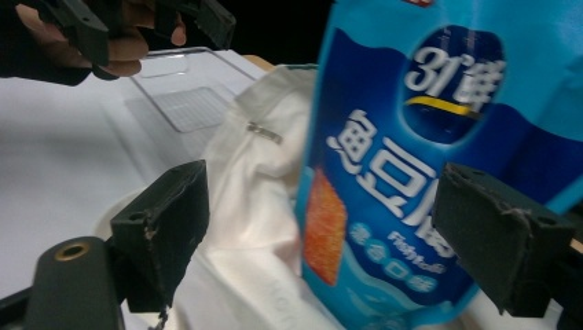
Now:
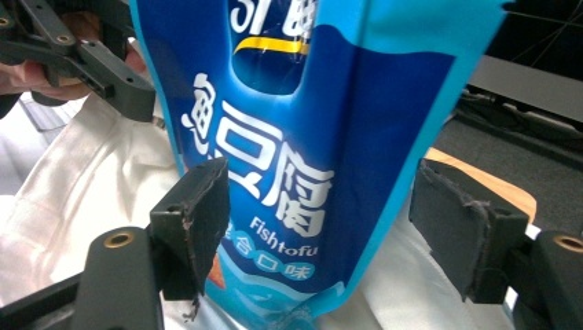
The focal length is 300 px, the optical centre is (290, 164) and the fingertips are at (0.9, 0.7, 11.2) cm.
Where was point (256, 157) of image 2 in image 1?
[404, 185]
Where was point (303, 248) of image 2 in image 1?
[435, 265]
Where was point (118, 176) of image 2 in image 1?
[243, 180]
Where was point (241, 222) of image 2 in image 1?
[378, 233]
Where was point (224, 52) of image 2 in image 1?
[392, 101]
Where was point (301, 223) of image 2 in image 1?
[443, 244]
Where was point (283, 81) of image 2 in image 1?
[445, 133]
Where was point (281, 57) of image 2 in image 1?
[446, 115]
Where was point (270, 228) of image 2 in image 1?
[410, 243]
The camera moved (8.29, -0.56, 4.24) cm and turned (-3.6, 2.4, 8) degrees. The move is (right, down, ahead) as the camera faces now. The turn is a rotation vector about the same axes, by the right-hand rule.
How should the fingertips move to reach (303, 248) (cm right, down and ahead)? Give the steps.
Match in image 1: (435, 265)
Lens distortion: small
Without the rotation = (435, 265) rotated by (3.6, -2.4, -8) degrees = (428, 223)
Parallax in x = 428 - 303 = 125 px
Pixels from centre = 428 - 290 = 138 px
Depth = (focal length * move right - pixels from centre * move ahead) / parallax = (300 * 8.29 - 138 * 4.24) / 125 = (2487 - 585.12) / 125 = 1901.88 / 125 = 15.2 cm
Right of the camera = (x - centre x) * depth / focal length = (303 - 290) * 15.2 / 300 = 0.7 cm
Down from the camera = (y - centre y) * depth / focal length = (248 - 164) * 15.2 / 300 = 4.3 cm
Offset = (right, down, depth) - fingertips = (0.7, 4.3, 15.2) - (0.9, 0.7, 11.2) = (-0.2, 3.6, 4.0) cm
If I closed now, would that point be between the fingertips? no
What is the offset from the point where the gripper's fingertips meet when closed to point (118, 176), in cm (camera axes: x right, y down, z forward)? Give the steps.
Match in image 1: (243, 180)
Lens distortion: small
Without the rotation = (243, 180) rotated by (3.6, -2.4, -8) degrees = (232, 169)
Parallax in x = 232 - 118 = 114 px
Pixels from centre = 232 - 290 = -58 px
Depth = (focal length * move right - pixels from centre * move ahead) / parallax = (300 * 8.29 - (-58) * 4.24) / 114 = (2487 - (-245.92)) / 114 = 2732.92 / 114 = 24.0 cm
Right of the camera = (x - centre x) * depth / focal length = (118 - 290) * 24.0 / 300 = -13.8 cm
Down from the camera = (y - centre y) * depth / focal length = (176 - 164) * 24.0 / 300 = 1.0 cm
Offset = (right, down, depth) - fingertips = (-13.8, 1.0, 24.0) - (0.9, 0.7, 11.2) = (-14.7, 0.3, 12.8) cm
If I closed now, would that point be between the fingertips? no
